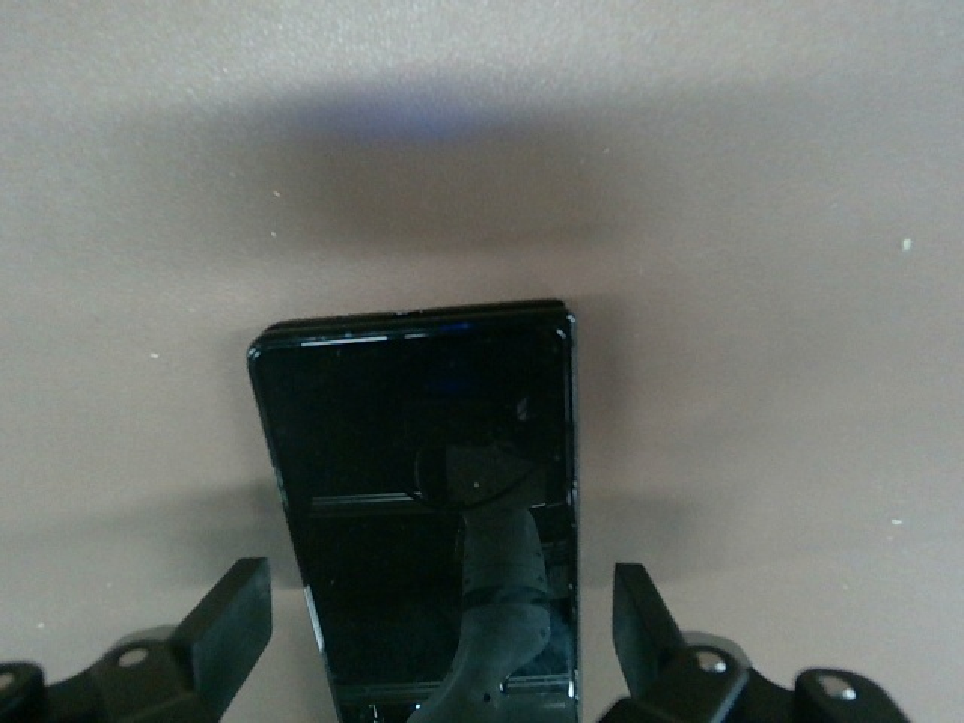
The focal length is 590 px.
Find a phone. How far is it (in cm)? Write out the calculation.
Position in the image: (419, 428)
Edges: (287, 517), (576, 510)
Apparent size = √((576 − 287)² + (517 − 510)²) = 289 px
Physical size ≈ 7.0 cm
Depth = focal length × physical size ÷ apparent size = 590 × 7.0 ÷ 289 = 14.3 cm
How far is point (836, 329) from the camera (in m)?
0.138
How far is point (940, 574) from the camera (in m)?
0.171
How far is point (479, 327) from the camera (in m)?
0.124
